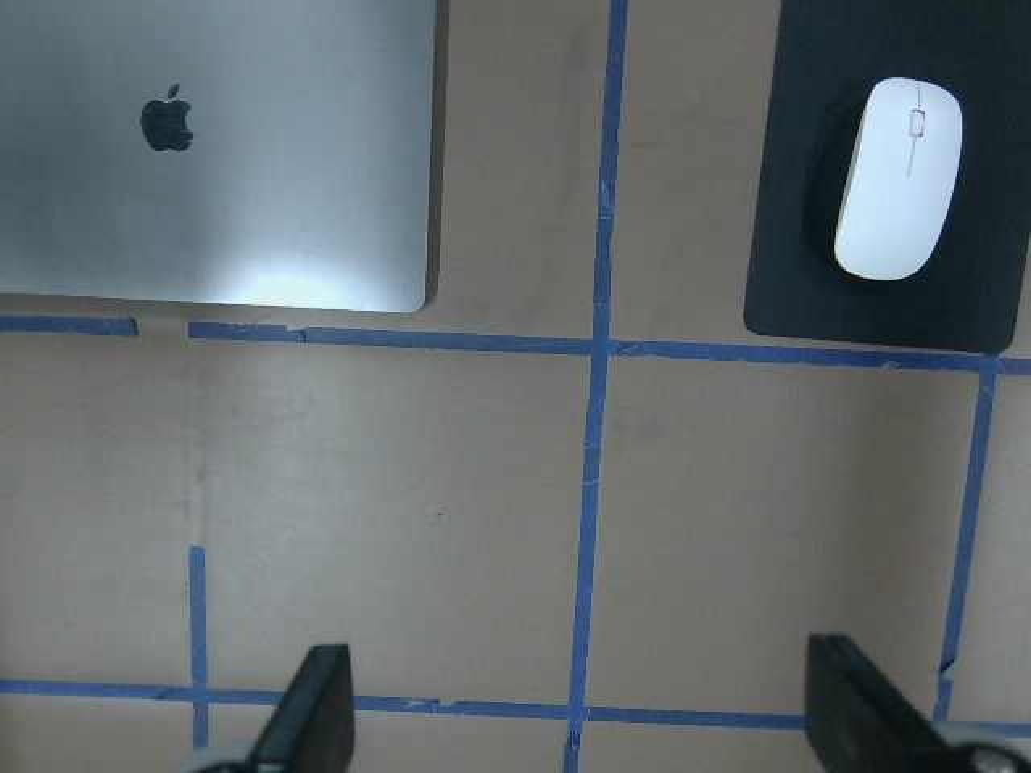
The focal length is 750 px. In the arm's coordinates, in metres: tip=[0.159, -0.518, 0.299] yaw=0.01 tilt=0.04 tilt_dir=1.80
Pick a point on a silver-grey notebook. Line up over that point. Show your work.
Silver-grey notebook: at (210, 152)
Spot straight below the gripper: (544, 443)
Gap right in the image ≈ -0.191 m
Gap up in the image ≈ 0.177 m
Image right, in the arm's axes = (cos(yaw), sin(yaw)) = (cos(0.01), sin(0.01)) = (1.000, 0.010)
Image up, in the arm's axes = (-sin(yaw), cos(yaw)) = (-0.010, 1.000)
Move = gap right × image right + gap up × image up = -0.191 × (1.000, 0.010) + 0.177 × (-0.010, 1.000) = (-0.193, 0.175) m
New position = tip + move = (0.159, -0.518) + (-0.193, 0.175) = (-0.034, -0.343) m
Distance to move = √((-0.193)² + 0.175²) = 0.261 m
Lined up before moving (within 0.02 m)? 0.261 ≥ 0.02, so no
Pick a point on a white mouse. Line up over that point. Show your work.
White mouse: at (904, 168)
Spot straight below the gripper: (544, 443)
Gap right in the image ≈ 0.202 m
Gap up in the image ≈ 0.156 m
Image right, in the arm's axes = (cos(yaw), sin(yaw)) = (cos(0.01), sin(0.01)) = (1.000, 0.010)
Image up, in the arm's axes = (-sin(yaw), cos(yaw)) = (-0.010, 1.000)
Move = gap right × image right + gap up × image up = 0.202 × (1.000, 0.010) + 0.156 × (-0.010, 1.000) = (0.200, 0.158) m
New position = tip + move = (0.159, -0.518) + (0.200, 0.158) = (0.359, -0.360) m
Distance to move = √(0.200² + 0.158²) = 0.255 m
Lined up before moving (within 0.02 m)? 0.255 ≥ 0.02, so no
